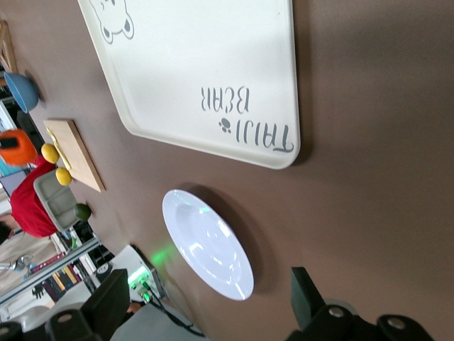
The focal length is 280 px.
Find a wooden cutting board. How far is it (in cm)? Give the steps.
Position in the image: (64, 129)
Edges: (57, 120), (93, 188)
Size in pixels = √((93 - 57)² + (188 - 120)²) = 77 px
True size ≈ 24.3 cm
Distance from the camera = focal length · true size / size in pixels = 280 · 24.3 / 77 = 88.4 cm
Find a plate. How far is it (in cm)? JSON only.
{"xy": [206, 241], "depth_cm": 51.1}
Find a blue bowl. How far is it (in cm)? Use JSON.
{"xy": [24, 91], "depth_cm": 88.4}
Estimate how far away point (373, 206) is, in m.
0.25
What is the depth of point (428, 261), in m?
0.24
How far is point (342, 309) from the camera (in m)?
0.10
